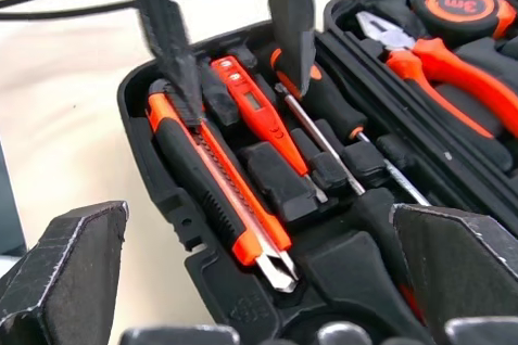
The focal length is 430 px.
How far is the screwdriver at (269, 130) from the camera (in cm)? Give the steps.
True size ≈ 1.6 cm
Opposite edges: (260, 138), (282, 122)
Size in the image = √((282 - 260)² + (138 - 122)²) = 27 px
Distance = focal length · true size / size in the image = 430 · 1.6 / 27 = 25.5 cm
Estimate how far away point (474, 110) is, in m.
0.253
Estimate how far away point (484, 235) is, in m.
0.072
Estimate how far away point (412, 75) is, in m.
0.261
